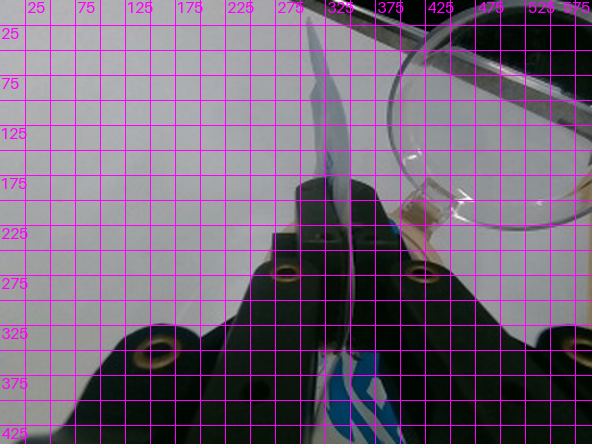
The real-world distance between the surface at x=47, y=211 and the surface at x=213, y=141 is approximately 113mm.
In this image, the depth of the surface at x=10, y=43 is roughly 295mm.
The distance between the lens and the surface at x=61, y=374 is 205mm.
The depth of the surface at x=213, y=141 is 287mm.
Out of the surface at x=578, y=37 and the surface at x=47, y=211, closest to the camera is the surface at x=578, y=37.
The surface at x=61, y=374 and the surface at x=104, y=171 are 124mm apart.
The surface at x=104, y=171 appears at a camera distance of 261mm.
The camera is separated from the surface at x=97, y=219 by 246mm.
